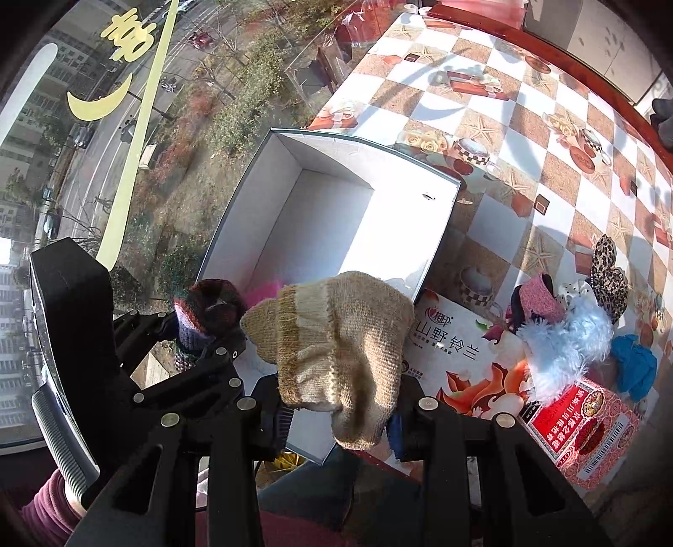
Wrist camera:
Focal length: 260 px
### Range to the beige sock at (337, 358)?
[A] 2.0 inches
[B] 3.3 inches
B

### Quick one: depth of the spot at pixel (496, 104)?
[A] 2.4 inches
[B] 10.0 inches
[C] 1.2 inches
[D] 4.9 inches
B

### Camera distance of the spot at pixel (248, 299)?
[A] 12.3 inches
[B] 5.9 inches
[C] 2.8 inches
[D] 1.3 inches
A

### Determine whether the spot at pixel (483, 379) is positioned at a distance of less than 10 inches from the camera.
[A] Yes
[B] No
A

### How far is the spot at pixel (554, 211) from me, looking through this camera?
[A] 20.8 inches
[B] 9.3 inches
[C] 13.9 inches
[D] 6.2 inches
B

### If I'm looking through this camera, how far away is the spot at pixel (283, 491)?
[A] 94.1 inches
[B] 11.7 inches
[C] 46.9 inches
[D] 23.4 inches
B

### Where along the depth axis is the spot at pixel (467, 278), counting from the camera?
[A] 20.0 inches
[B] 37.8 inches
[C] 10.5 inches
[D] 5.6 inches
C

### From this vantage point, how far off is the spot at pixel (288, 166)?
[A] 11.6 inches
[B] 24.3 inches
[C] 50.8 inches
A

